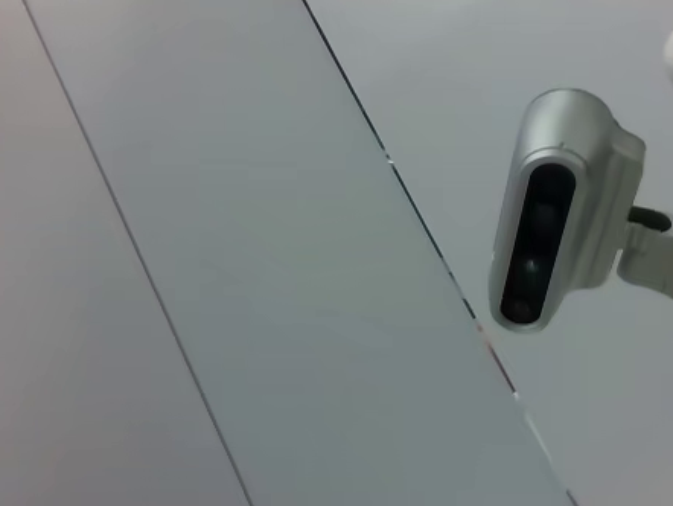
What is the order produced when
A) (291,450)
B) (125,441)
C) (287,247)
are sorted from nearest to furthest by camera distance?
(125,441) < (291,450) < (287,247)

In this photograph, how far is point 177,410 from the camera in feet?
1.939

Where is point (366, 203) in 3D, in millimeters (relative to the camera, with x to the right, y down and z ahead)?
(29, -49, 912)

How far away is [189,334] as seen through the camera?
636mm

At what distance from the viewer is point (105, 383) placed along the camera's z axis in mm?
560

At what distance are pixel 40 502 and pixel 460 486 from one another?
40.0 centimetres

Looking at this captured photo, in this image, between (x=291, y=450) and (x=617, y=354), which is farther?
(x=617, y=354)

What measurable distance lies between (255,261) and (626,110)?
380 mm

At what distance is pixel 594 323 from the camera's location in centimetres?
90.1

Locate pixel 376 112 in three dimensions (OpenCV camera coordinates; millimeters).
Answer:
(42, -147, 978)

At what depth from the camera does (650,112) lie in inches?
33.92

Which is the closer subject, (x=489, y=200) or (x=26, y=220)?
(x=26, y=220)

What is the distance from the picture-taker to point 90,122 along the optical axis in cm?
66.9

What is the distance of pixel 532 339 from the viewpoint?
3.040 ft

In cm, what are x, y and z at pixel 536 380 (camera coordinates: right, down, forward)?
(19.7, 12.6, 92.8)

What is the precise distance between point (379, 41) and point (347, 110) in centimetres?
7.6

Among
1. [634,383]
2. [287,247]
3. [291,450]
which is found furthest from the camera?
[634,383]

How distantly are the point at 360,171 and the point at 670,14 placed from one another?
0.310 m

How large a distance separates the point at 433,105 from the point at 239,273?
1.106 ft

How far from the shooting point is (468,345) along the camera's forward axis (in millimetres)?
921

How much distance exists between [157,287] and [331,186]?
0.927ft

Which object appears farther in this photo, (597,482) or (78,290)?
(597,482)

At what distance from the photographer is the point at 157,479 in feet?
1.807
